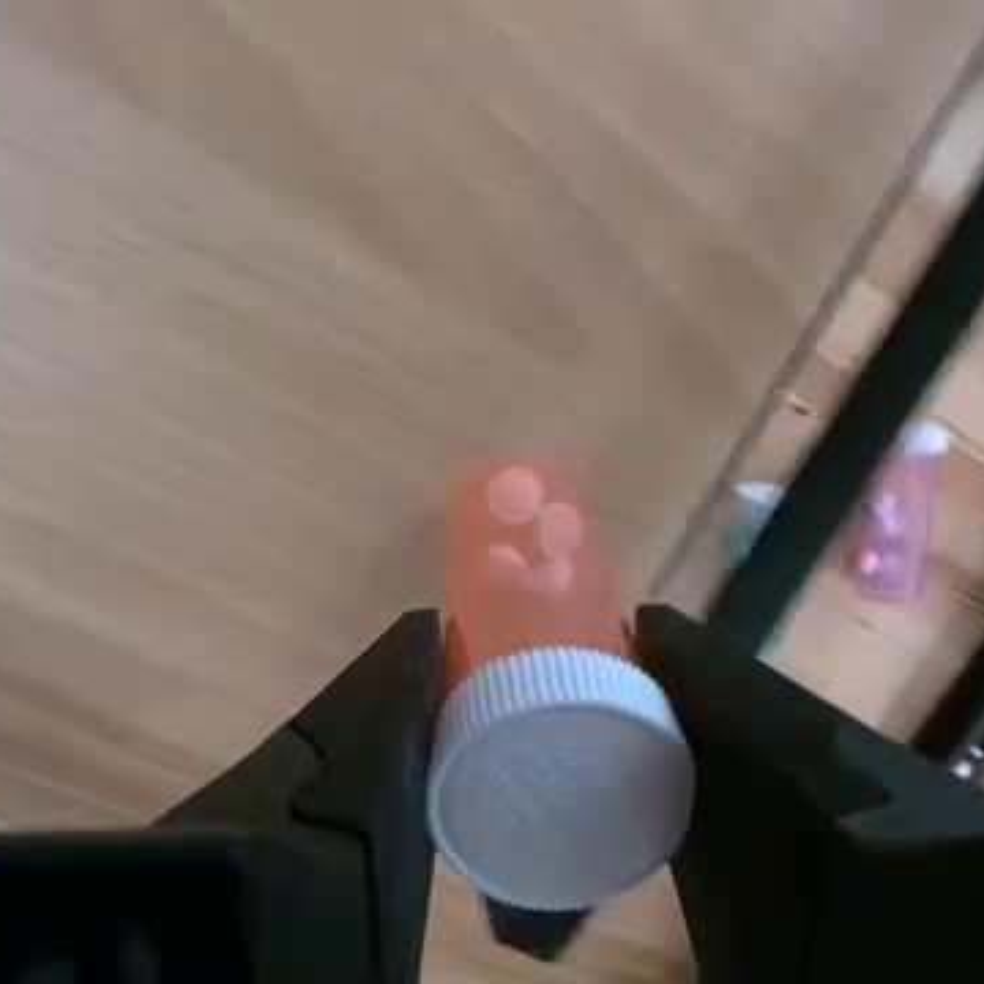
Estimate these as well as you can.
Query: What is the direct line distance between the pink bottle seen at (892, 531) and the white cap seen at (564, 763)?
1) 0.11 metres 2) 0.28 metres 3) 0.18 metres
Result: 2
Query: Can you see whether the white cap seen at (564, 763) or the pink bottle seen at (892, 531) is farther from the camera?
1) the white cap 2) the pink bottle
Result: 2
